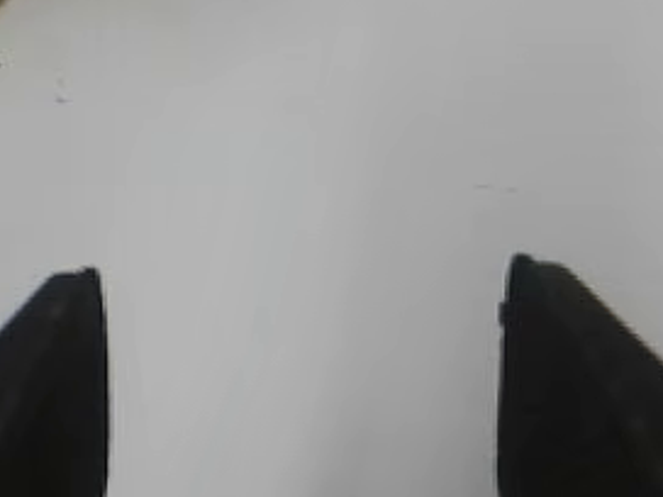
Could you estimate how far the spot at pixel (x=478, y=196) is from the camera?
about 39.4 cm
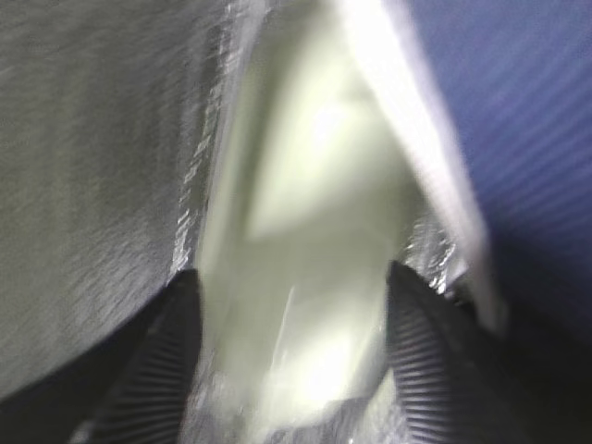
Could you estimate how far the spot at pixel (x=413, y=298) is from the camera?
about 10.0 cm
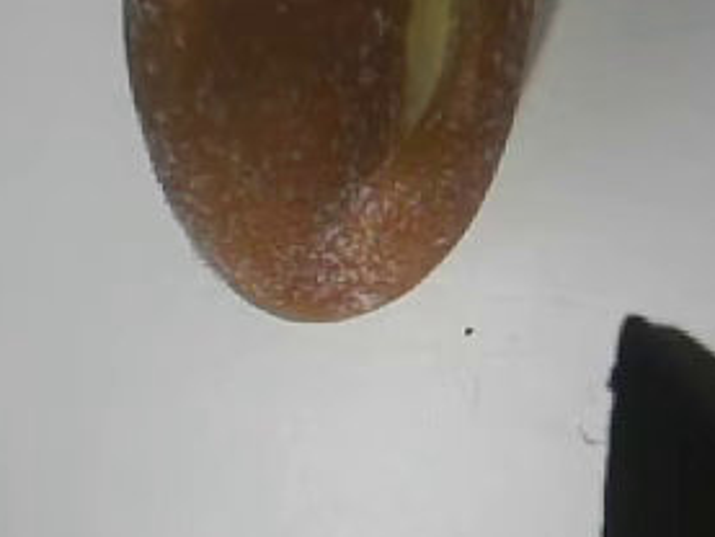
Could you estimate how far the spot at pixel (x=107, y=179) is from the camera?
about 24.8 cm
